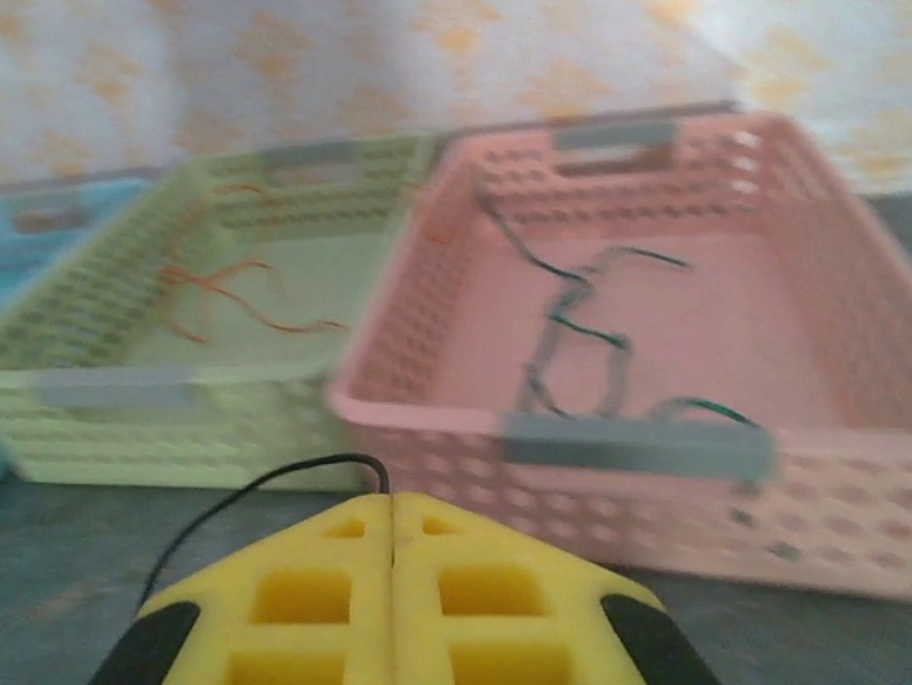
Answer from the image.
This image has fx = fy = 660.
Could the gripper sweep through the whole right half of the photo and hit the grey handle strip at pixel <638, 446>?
yes
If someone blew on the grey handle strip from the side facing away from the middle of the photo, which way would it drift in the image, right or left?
left
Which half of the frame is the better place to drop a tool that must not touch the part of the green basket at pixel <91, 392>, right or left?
right
